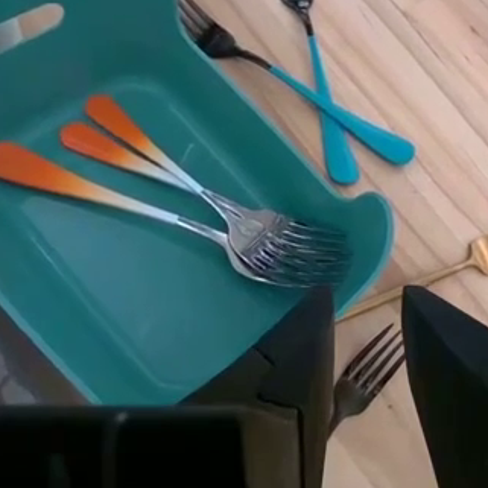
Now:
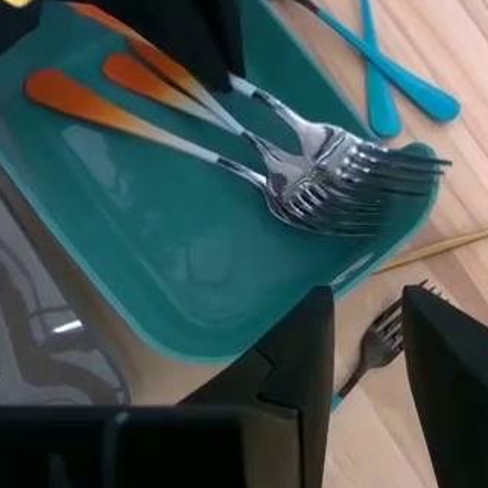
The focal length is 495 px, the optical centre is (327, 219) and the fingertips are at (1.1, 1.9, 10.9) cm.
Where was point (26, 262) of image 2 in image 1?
out of view
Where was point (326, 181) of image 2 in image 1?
[284, 234]
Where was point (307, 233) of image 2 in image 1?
[271, 286]
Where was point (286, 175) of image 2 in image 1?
[246, 231]
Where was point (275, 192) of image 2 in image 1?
[237, 248]
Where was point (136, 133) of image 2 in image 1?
[95, 200]
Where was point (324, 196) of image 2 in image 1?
[284, 249]
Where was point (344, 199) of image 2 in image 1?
[302, 250]
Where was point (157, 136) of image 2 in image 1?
[116, 201]
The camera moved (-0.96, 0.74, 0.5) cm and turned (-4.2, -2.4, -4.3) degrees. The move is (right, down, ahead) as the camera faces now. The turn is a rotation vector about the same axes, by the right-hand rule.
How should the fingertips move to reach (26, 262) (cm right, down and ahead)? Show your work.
In image 1: out of view, so can't triangulate
Depth by eye ≈ 24.3 cm
Right of the camera = (x − centre x) × depth ÷ focal length = (26 − 327) × 24.3 ÷ 495 = -14.8 cm
Down from the camera = (y − centre y) × depth ÷ focal length = (262 − 219) × 24.3 ÷ 495 = 2.1 cm
From the fingertips = (right, down, depth) − fingertips = (-14.8, 2.1, 24.3) − (1.1, 1.9, 10.9) = (-15.9, 0.2, 13.4) cm
Between the fingers? no
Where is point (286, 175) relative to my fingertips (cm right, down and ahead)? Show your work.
In image 1: (246, 231)
Lens distortion: small
Corrected for the turn = (246, 231) rotated by (4.2, 2.4, 4.3) degrees = (268, 189)
Parallax in x = 268 − 286 = -18 px
Pixels from centre = 268 − 327 = -59 px
Depth = (focal length × move right − pixels from centre × move ahead) ÷ parallax = (495 × (-0.96) − (-59) × 0.5) ÷ (-18) = (-475.2 − (-29.5)) ÷ (-18) = -445.7 ÷ (-18) = 24.8 cm
Right of the camera = (x − centre x) × depth ÷ focal length = (286 − 327) × 24.8 ÷ 495 = -2.1 cm
Down from the camera = (y − centre y) × depth ÷ focal length = (175 − 219) × 24.8 ÷ 495 = -2.2 cm
From the fingertips = (right, down, depth) − fingertips = (-2.1, -2.2, 24.8) − (1.1, 1.9, 10.9) = (-3.2, -4.1, 13.9) cm
Between the fingers? no
